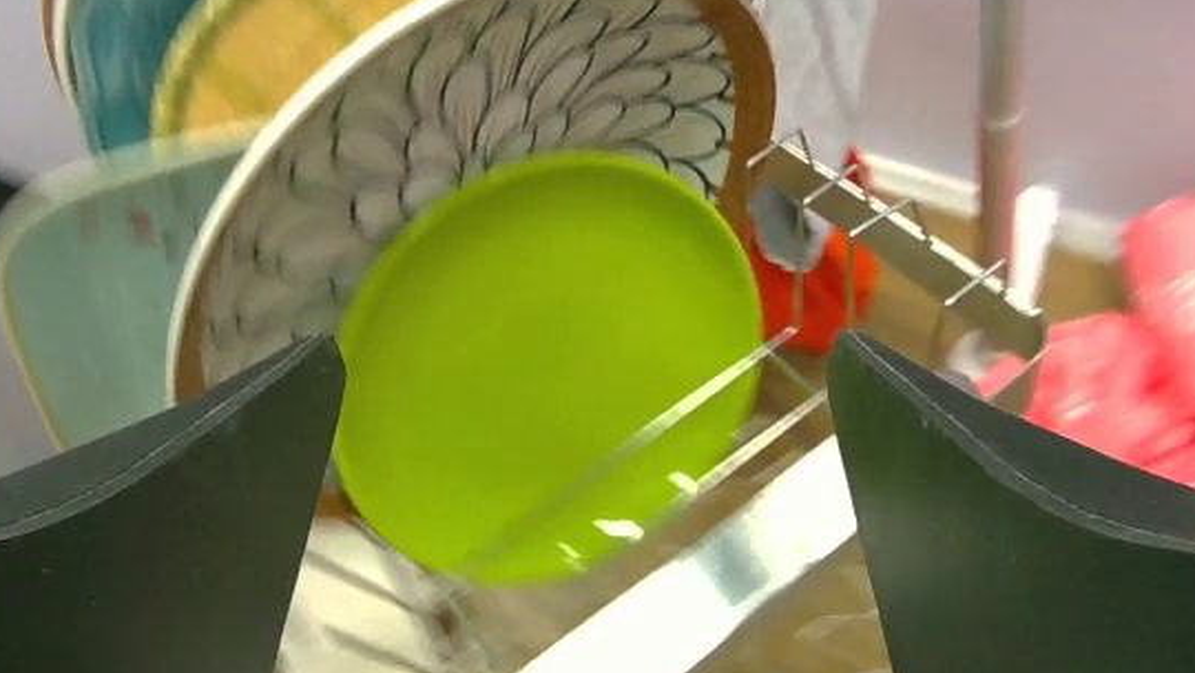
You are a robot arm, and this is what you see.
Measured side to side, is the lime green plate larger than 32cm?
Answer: No
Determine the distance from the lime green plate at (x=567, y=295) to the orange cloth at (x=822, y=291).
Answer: About 36.5cm
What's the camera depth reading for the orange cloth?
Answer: About 60.5cm
